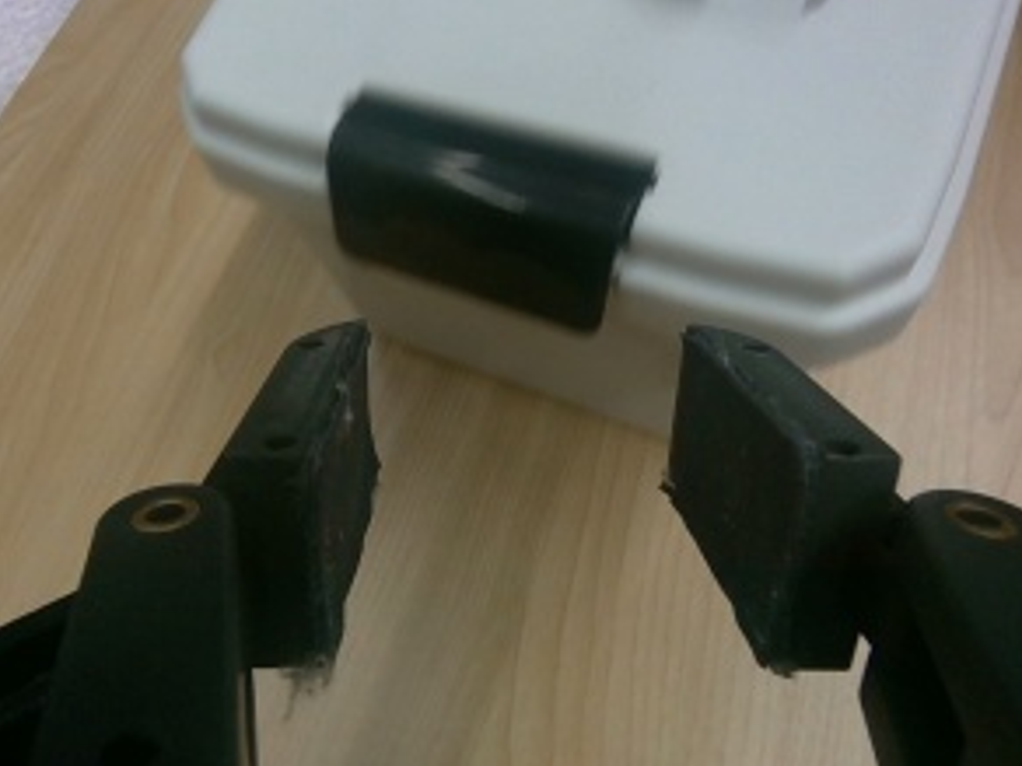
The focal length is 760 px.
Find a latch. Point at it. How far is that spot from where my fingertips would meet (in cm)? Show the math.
Where the fingertips would meet: at (520, 411), depth: about 11.4 cm
Latch: at (495, 204), depth: about 16.3 cm
Ahead = object depth - fingertip depth = 16.3 - 11.4 = 4.9 cm
Right of the fingertips: about -0.1 cm
Down from the fingertips: about -4.1 cm
Total distance = sqrt(ahead^2 + right^2 + down^2) = sqrt(4.9^2 + (-0.1)^2 + (-4.1)^2) = 6.4 cm
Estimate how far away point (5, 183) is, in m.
0.390
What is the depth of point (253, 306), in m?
0.333
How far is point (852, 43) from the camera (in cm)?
16.6
